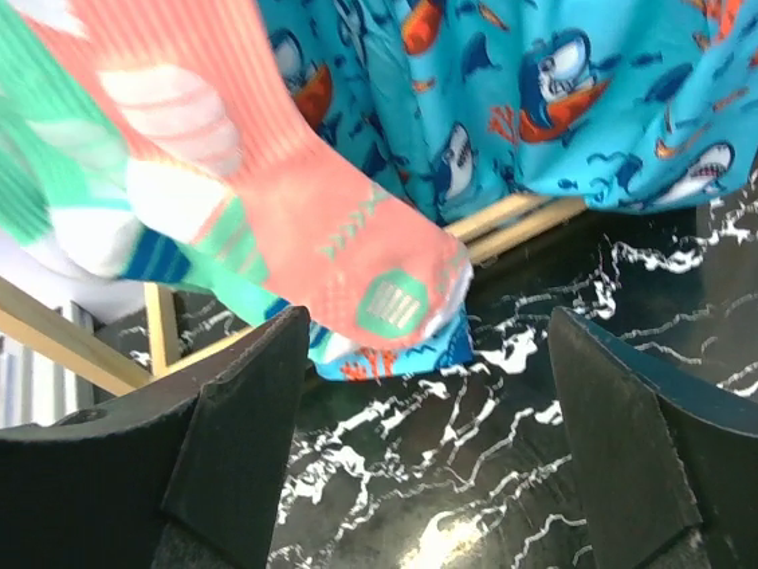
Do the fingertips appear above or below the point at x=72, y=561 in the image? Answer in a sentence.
In the image, the fingertips are above the point at x=72, y=561.

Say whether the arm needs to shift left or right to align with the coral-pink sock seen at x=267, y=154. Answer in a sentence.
Relative to my fingers, the coral-pink sock seen at x=267, y=154 is on my left.

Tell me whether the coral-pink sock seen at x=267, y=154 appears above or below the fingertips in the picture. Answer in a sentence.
In the picture, the coral-pink sock seen at x=267, y=154 is above the fingertips.

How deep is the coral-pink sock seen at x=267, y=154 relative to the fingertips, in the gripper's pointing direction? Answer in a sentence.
Only counting the approach direction, the coral-pink sock seen at x=267, y=154 is forward of the fingertip plane by 10.5 centimetres.

